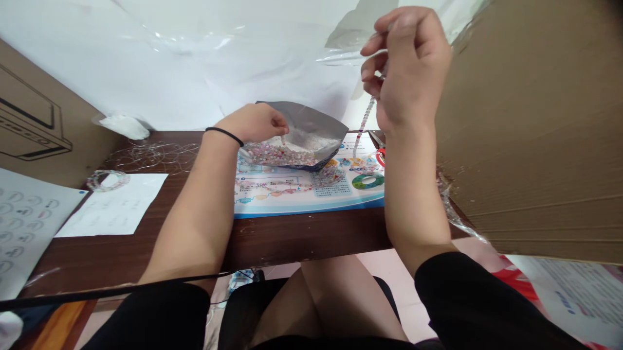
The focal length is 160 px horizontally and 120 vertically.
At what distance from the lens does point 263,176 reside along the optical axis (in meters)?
0.336

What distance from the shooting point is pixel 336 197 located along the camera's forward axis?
0.321m

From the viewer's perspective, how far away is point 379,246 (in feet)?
0.907

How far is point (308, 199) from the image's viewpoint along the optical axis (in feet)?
1.030

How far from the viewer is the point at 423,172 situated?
18.1cm

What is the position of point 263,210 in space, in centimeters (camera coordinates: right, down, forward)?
(-8.6, 8.6, 29.1)

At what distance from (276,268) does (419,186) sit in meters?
0.921

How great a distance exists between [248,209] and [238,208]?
0.064 feet

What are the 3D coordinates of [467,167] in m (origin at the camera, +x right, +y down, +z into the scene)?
(0.310, -0.022, 0.304)

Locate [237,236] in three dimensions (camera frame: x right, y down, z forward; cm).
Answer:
(-12.1, 13.6, 26.1)

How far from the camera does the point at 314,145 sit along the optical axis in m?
0.384

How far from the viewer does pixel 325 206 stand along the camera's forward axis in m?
0.307

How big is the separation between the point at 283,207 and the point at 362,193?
0.170 metres

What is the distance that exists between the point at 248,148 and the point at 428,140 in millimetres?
336

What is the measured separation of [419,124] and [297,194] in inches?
9.56

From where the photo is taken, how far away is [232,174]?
203 millimetres

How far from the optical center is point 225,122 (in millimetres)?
187

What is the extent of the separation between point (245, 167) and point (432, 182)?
0.332 m
